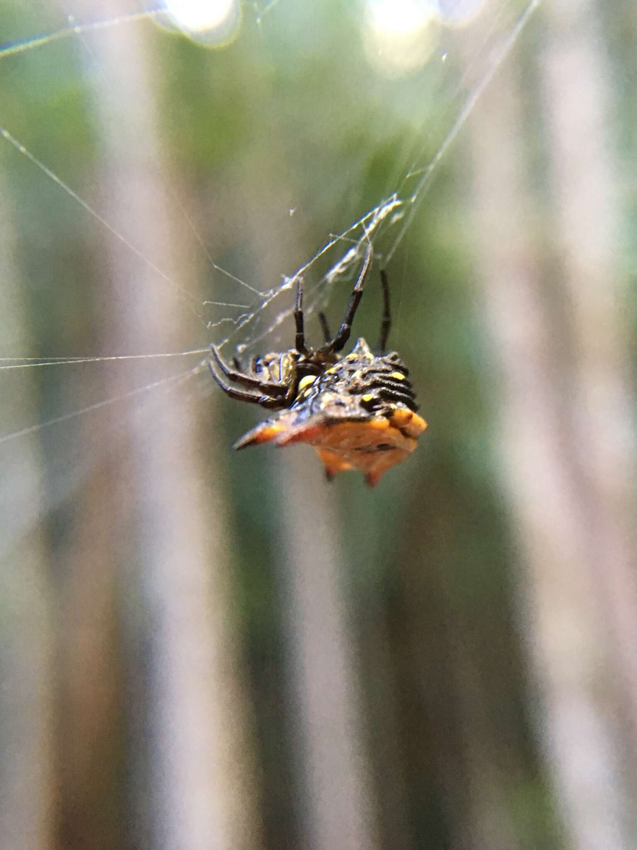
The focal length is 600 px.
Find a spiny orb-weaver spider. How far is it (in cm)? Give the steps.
Pixel: (332, 394)
Opposite edges: (211, 352), (426, 427)
Size in the image = sqrt((426 - 211)^2 + (427 - 352)^2) = 228 px
Real size: about 1.2 cm
Distance from the camera = focal length * real size / size in the image = 600 * 1.2 / 228 = 3.2 cm
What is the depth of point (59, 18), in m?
0.04
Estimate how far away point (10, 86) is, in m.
0.04
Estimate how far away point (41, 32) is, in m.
0.04
